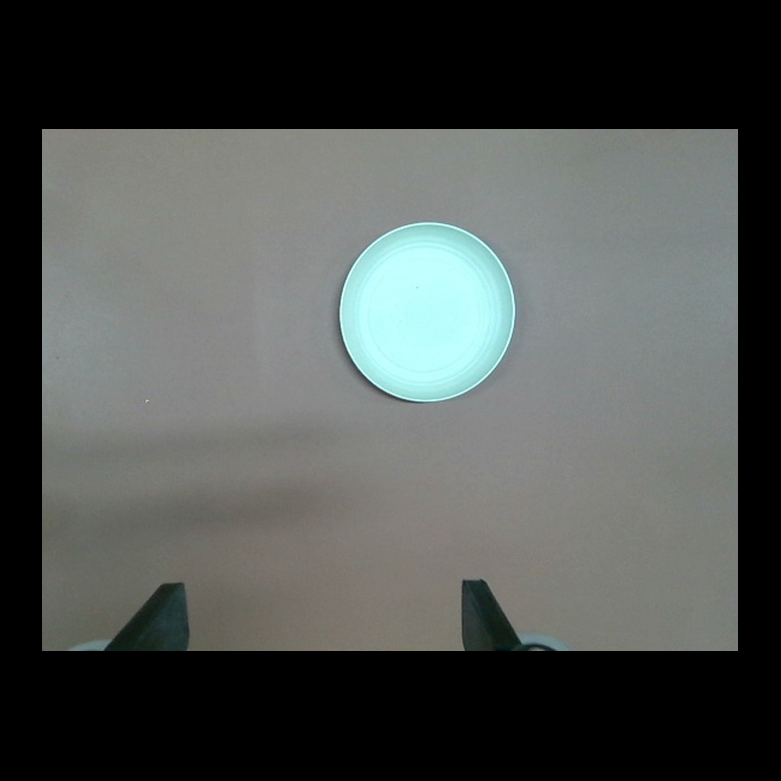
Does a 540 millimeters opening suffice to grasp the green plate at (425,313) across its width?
Yes

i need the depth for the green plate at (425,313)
About 616 millimeters

